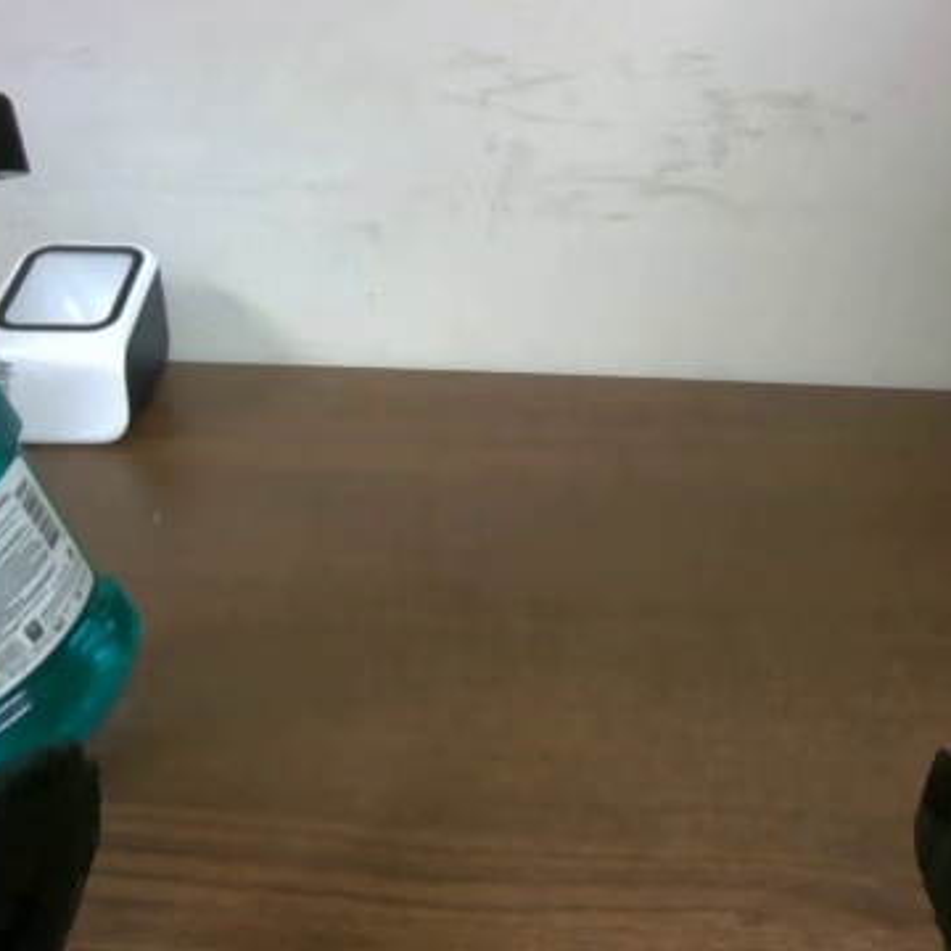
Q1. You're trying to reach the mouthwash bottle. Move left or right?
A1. Left

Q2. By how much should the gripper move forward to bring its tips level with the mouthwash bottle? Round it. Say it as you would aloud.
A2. Fifteen centimetres

